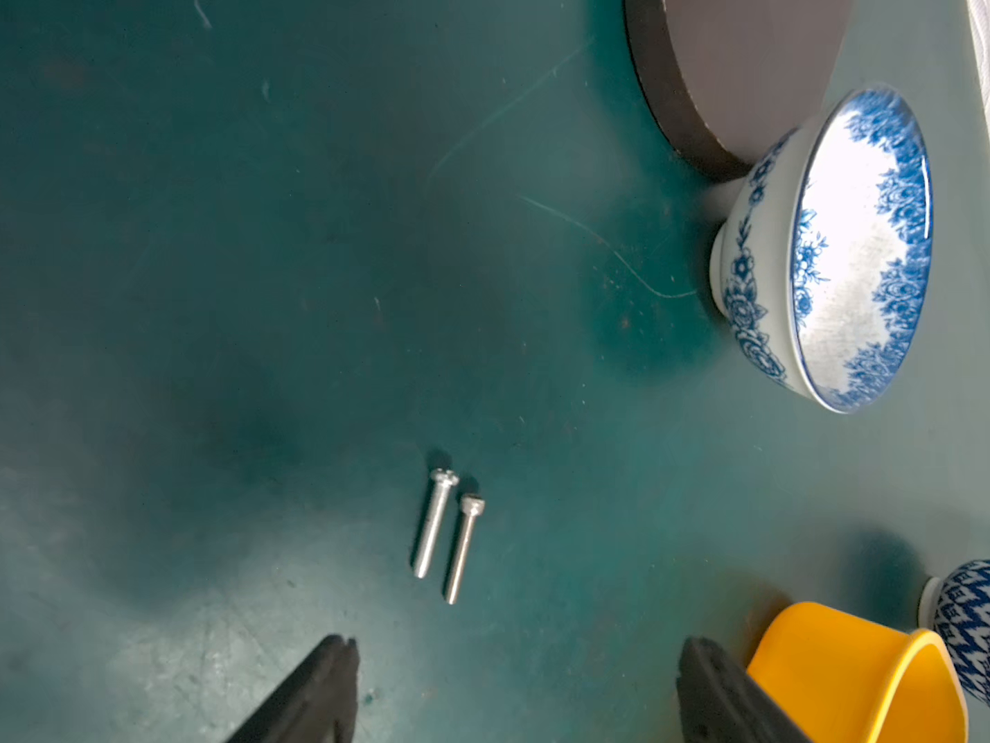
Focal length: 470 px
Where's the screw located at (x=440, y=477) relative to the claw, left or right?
left
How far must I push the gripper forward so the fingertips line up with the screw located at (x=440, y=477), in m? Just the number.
0.060
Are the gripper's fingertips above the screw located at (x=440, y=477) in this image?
no
